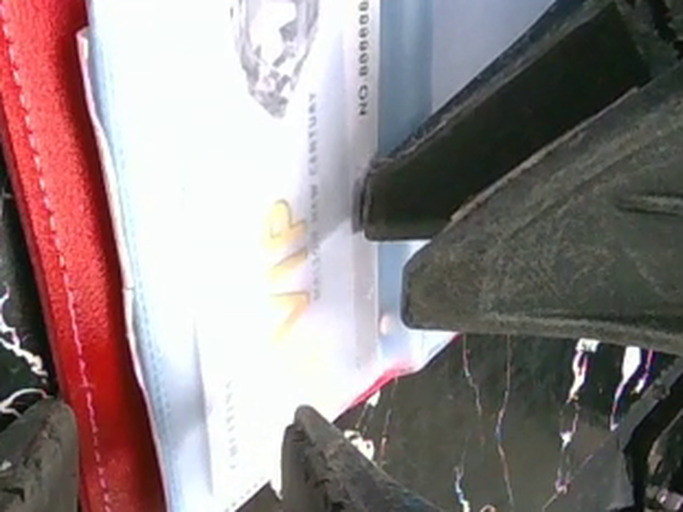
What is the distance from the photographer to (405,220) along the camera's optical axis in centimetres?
18.3

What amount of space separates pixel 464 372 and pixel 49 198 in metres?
0.146

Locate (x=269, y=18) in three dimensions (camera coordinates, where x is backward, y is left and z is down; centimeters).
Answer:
(-15.2, 1.2, -3.7)

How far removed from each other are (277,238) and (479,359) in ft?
0.345

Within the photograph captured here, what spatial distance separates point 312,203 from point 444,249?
0.032 metres

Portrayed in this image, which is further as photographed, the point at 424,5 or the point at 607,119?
the point at 424,5

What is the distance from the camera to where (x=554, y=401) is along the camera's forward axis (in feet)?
0.985

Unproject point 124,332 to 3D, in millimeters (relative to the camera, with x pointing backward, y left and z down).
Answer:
(-146, 34, 12)

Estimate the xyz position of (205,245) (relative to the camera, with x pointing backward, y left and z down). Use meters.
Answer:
(-0.151, 0.022, -0.002)

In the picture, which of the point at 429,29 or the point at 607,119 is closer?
the point at 607,119

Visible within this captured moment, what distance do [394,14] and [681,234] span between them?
0.210ft

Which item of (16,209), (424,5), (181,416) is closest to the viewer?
(16,209)

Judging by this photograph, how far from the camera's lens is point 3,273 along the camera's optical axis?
13.0 cm

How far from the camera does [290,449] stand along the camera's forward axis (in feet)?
0.430

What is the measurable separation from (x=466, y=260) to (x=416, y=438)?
0.333 ft

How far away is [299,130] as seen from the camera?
164mm

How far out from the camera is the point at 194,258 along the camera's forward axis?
150mm

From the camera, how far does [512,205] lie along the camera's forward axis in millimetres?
145

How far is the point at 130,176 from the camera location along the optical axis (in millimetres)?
135

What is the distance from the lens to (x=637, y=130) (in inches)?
5.51

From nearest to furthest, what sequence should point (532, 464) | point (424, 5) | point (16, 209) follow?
point (16, 209), point (424, 5), point (532, 464)

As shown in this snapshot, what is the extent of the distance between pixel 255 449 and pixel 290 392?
0.50 inches

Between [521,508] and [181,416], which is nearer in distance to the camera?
[181,416]
